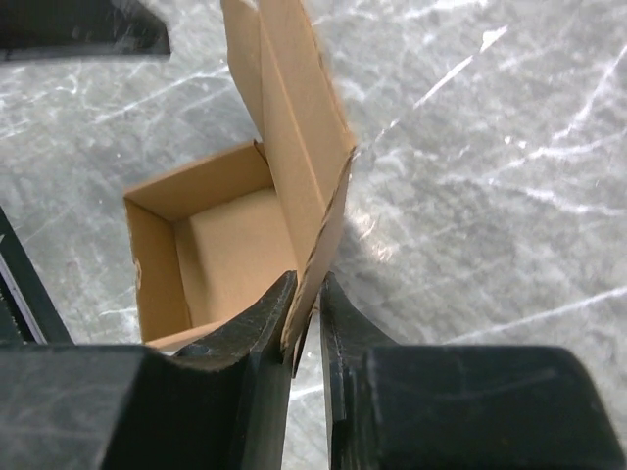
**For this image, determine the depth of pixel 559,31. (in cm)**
Close to 29.8 cm.

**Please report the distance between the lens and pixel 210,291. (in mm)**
Close to 290 mm.

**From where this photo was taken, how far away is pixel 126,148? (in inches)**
I'd estimate 13.5 in.

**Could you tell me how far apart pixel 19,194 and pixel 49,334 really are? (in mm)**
138 mm or so.

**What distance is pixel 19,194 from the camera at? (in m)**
It's 0.354 m away.

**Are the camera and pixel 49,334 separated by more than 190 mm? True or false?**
True

